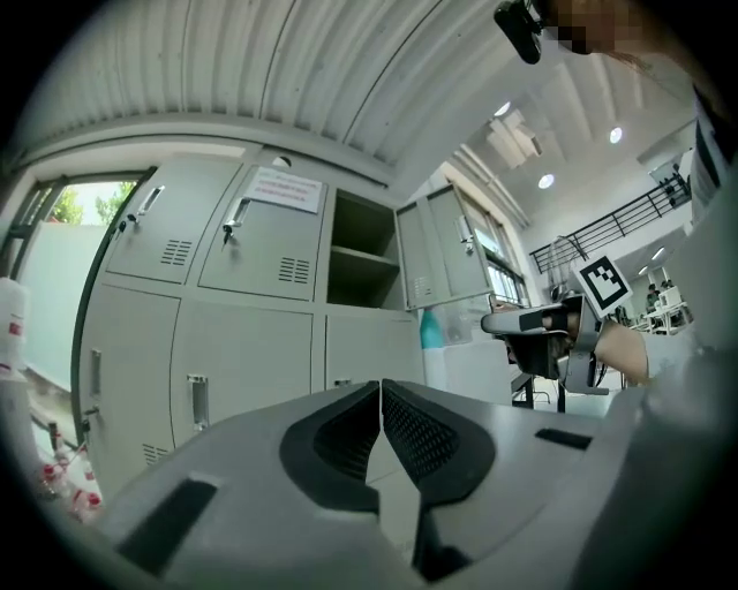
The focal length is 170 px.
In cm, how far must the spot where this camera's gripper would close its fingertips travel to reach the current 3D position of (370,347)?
32.7

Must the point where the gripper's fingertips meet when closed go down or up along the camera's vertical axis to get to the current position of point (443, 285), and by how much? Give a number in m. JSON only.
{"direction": "up", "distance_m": 0.081}

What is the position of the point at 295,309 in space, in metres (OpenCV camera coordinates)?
(-0.175, 0.032, 0.366)

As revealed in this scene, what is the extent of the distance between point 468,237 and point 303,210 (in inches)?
18.87

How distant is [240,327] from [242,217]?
0.28m

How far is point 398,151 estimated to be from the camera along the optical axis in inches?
50.33

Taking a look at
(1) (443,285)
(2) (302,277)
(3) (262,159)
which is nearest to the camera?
(2) (302,277)

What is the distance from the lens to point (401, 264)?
0.58 m

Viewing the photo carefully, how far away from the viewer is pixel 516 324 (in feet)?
0.57

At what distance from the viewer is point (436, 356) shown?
488 mm

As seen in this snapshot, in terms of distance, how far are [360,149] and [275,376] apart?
1.73m

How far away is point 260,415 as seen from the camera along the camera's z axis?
0.06 meters

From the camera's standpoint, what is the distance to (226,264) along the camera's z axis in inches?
12.35

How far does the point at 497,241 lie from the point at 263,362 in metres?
5.16

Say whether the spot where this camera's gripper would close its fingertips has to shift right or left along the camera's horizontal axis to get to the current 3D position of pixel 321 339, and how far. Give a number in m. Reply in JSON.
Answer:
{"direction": "left", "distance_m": 0.128}

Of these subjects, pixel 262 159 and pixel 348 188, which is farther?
pixel 262 159

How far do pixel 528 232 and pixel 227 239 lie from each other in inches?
276.87

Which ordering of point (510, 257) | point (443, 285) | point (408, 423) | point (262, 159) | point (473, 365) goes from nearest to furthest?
1. point (408, 423)
2. point (443, 285)
3. point (473, 365)
4. point (262, 159)
5. point (510, 257)

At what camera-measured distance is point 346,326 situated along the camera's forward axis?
1.357 feet

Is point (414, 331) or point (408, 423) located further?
point (414, 331)

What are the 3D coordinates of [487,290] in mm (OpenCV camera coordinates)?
(282, -10, 396)

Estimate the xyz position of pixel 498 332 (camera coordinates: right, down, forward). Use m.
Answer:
(0.154, 0.047, 0.189)

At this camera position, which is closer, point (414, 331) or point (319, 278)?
point (319, 278)

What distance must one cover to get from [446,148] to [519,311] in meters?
1.47

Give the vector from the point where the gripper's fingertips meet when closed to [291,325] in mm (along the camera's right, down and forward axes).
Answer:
(-188, 12, 241)

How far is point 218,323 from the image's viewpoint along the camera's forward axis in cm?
27.6

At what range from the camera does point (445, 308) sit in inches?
31.80
